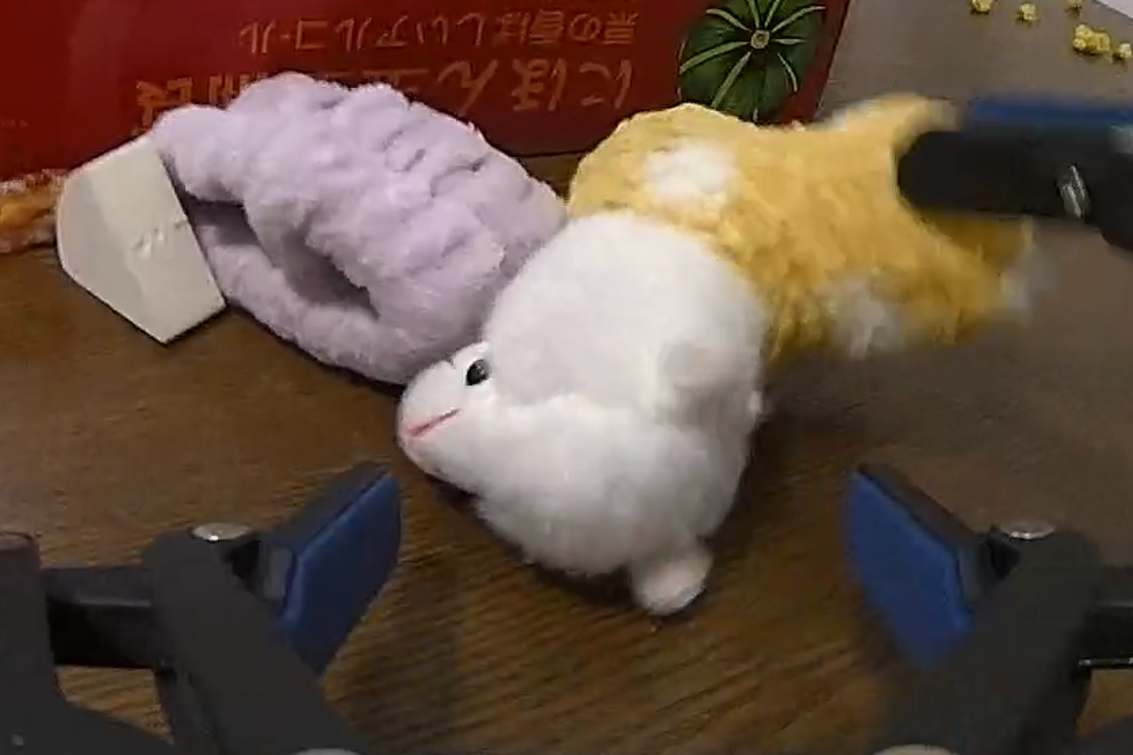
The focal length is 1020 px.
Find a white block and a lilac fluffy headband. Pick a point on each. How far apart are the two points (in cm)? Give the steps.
White block: pixel (134, 244), depth ≈ 19.7 cm
Lilac fluffy headband: pixel (347, 222), depth ≈ 18.9 cm
Gap in the image plane ≈ 5.1 cm
Depth gap = 19.7 - 18.9 = 0.8 cm
Total distance = √(gap in the image plane² + depth gap²) = √(5.1² + 0.8²) = 5.2 cm
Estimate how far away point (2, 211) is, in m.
0.219
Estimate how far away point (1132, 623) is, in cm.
8.2
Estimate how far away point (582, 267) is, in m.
0.172
